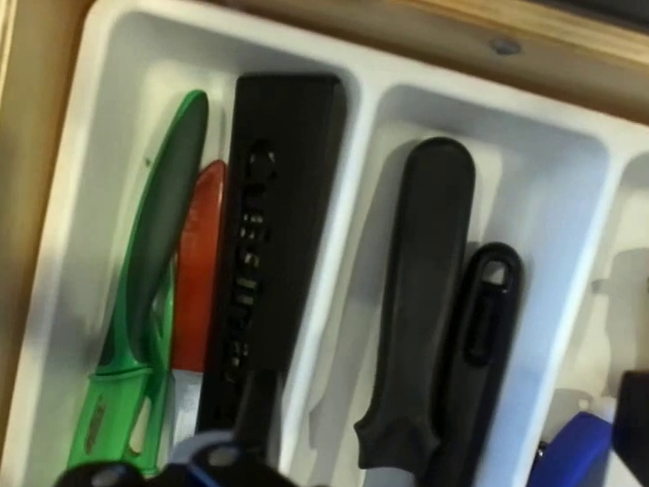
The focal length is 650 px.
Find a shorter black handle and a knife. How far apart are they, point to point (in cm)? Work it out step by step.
Shorter black handle: at (482, 332), depth: about 26.8 cm
Knife: at (125, 399), depth: about 26.3 cm
Difference in the image plane: about 14.7 cm
Depth difference = 26.8 - 26.3 = 0.5 cm
Total distance = sqrt(difference in the image plane^2 + depth difference^2) = sqrt(14.7^2 + 0.5^2) = 14.7 cm
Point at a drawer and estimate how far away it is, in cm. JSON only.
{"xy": [561, 83], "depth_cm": 22.1}
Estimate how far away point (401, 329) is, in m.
0.26
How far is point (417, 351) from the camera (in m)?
0.26
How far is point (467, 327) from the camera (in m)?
0.27
